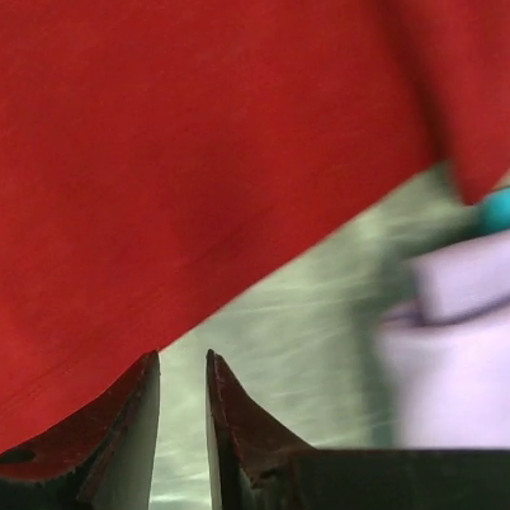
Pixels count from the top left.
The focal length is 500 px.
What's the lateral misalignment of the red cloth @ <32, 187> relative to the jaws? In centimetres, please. 4.5 cm to the left.
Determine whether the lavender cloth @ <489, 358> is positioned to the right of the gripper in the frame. yes
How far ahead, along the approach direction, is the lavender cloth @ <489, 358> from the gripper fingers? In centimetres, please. About 0.5 cm along the axis.
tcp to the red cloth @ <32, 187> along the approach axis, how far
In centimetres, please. 3.9 cm in the pointing direction.
